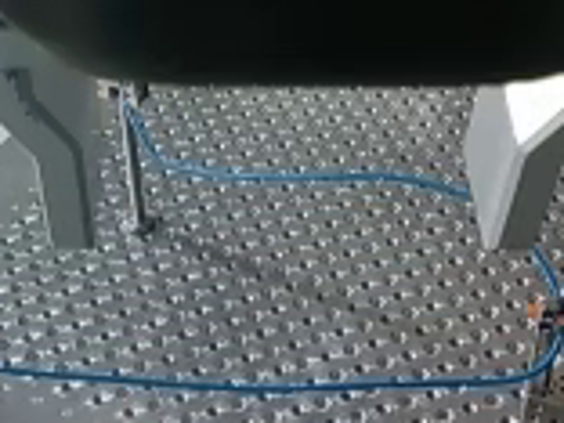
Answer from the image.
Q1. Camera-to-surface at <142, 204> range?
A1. 0.684 meters

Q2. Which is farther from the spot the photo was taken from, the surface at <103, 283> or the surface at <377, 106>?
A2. The surface at <377, 106>

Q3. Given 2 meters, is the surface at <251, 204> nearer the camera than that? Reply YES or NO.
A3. YES

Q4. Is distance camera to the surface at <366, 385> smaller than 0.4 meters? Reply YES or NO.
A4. NO

